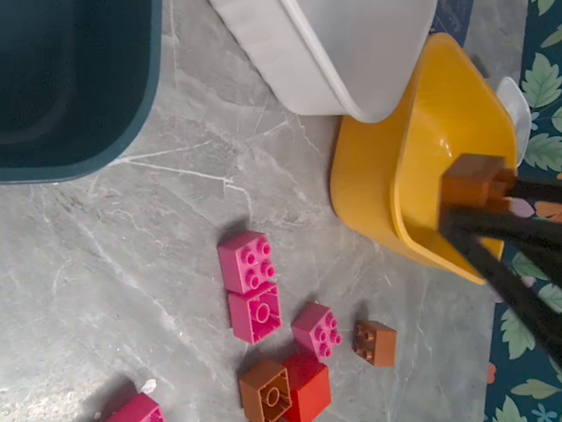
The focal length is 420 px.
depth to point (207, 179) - 0.283 metres
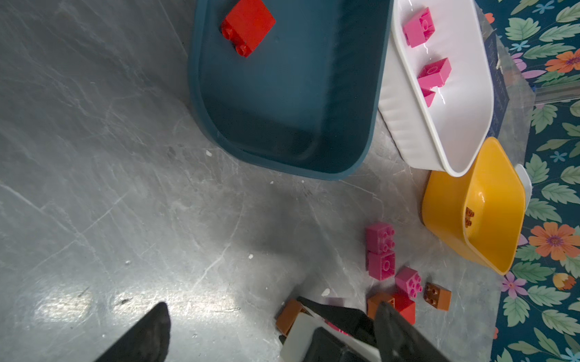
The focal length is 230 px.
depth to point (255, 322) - 0.235 metres
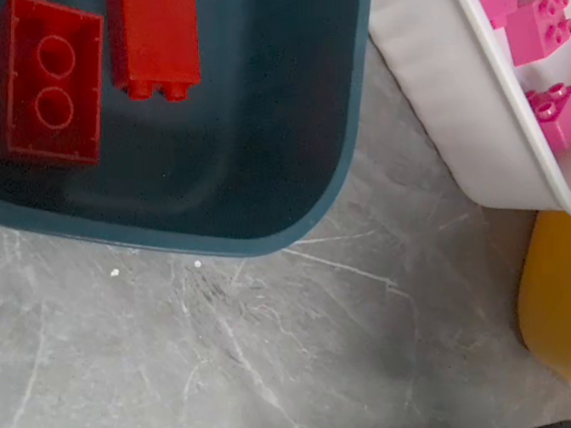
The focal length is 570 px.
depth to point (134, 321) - 0.226 metres
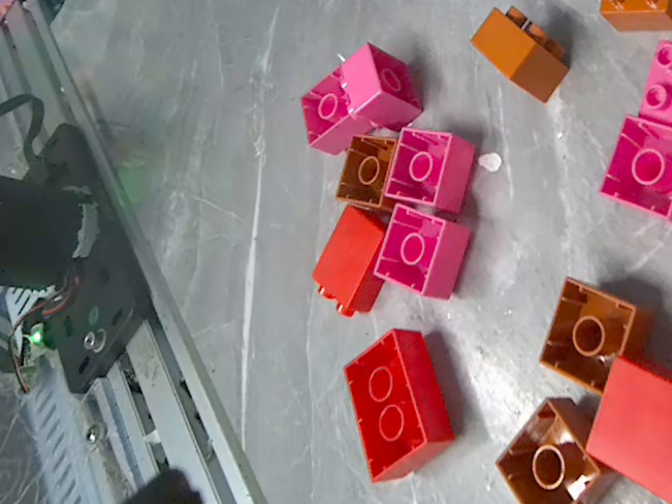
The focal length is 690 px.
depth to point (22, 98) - 0.654 metres
